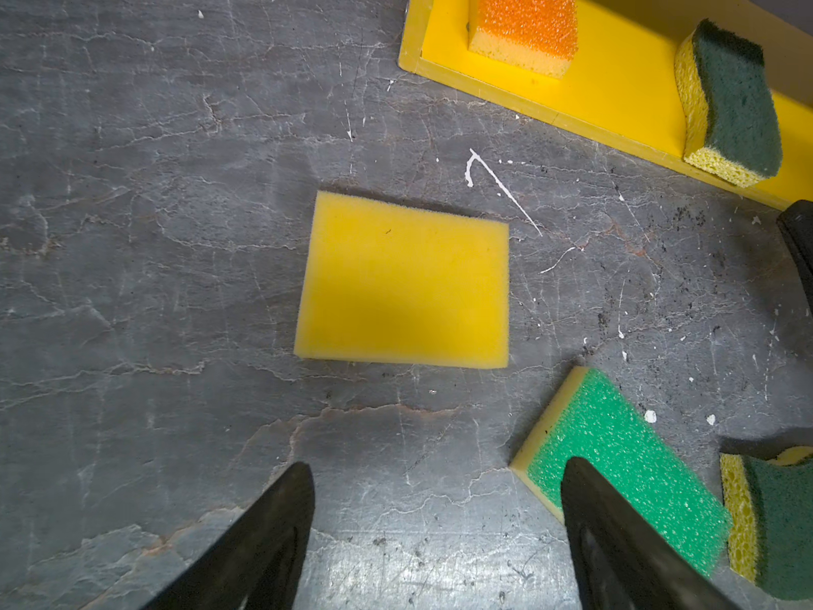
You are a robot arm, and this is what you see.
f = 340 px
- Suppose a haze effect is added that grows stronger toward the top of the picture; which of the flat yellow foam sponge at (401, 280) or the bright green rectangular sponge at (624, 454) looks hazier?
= the flat yellow foam sponge
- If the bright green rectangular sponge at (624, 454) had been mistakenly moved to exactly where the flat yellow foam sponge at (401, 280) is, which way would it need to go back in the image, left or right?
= right
